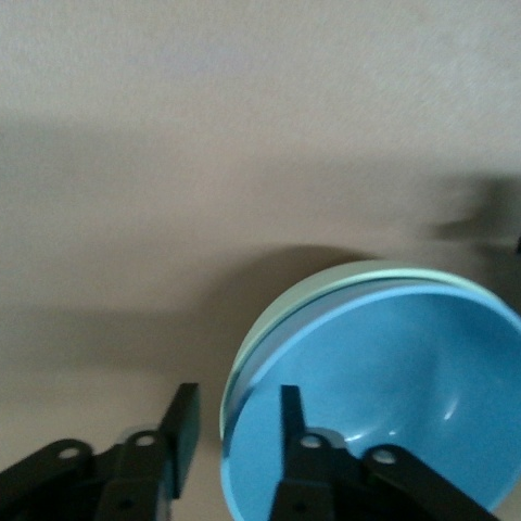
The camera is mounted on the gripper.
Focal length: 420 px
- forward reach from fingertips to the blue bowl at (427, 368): 5.0 cm
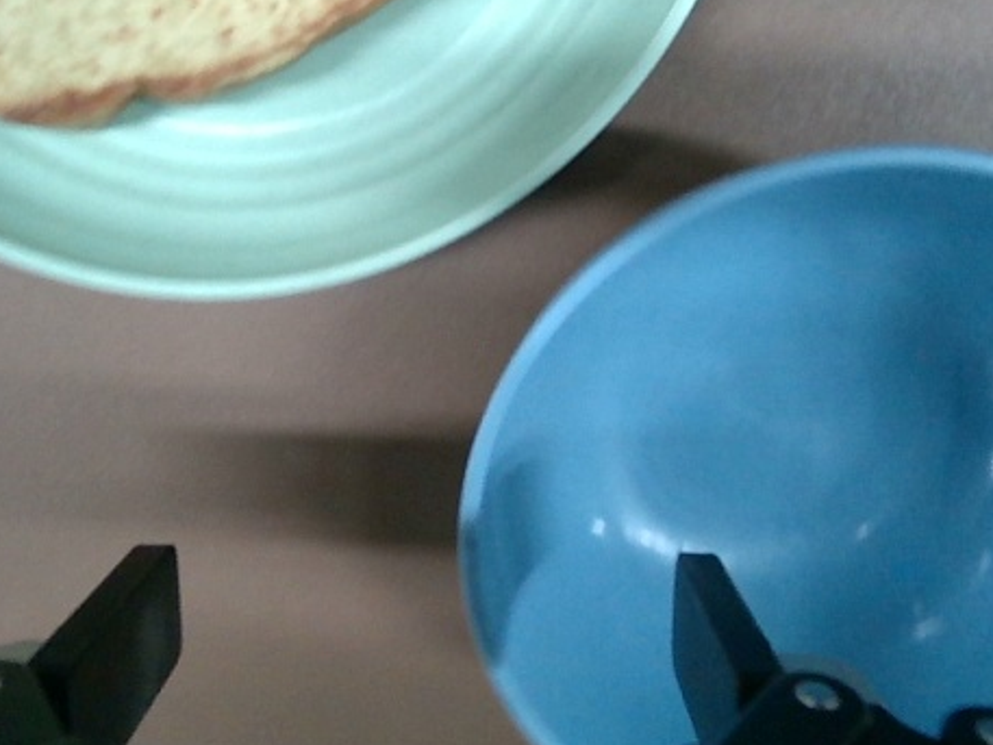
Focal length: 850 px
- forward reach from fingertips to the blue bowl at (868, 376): 2.5 cm
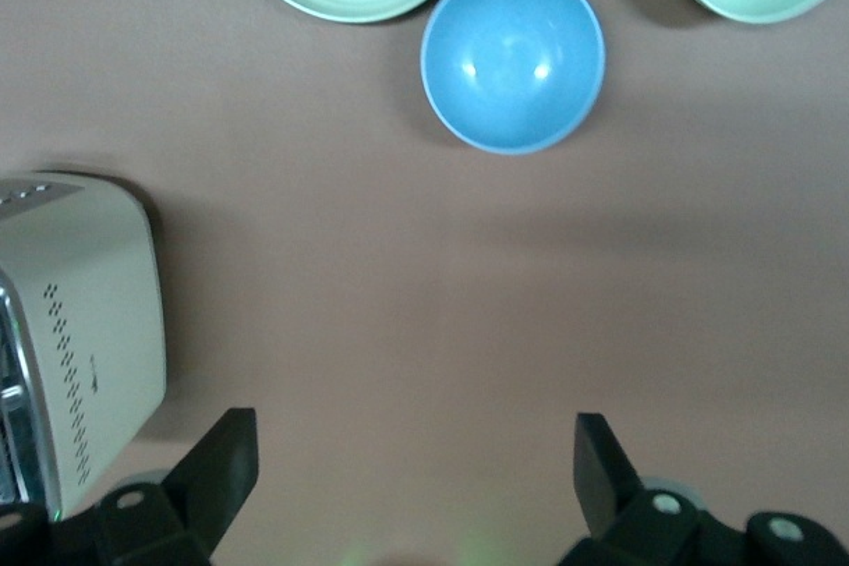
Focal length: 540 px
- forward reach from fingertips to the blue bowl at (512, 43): 29.5 cm
